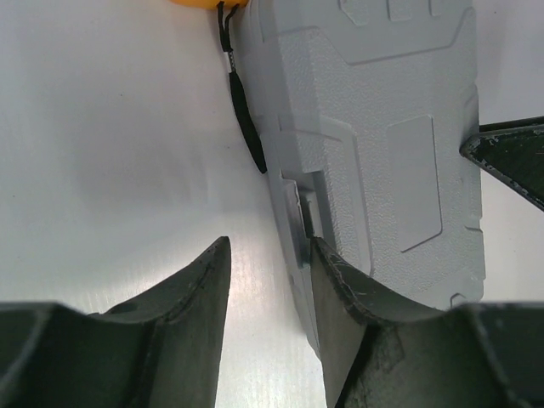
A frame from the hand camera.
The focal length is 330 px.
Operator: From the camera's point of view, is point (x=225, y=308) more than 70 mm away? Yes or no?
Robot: yes
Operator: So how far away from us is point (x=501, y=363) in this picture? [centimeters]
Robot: approx. 3.0 cm
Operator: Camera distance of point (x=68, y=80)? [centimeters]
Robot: approx. 13.4 cm
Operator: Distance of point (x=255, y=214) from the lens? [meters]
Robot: approx. 0.181 m
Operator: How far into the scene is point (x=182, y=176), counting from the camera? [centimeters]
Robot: approx. 16.0 cm
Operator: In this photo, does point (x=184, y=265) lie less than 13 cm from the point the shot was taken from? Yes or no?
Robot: no
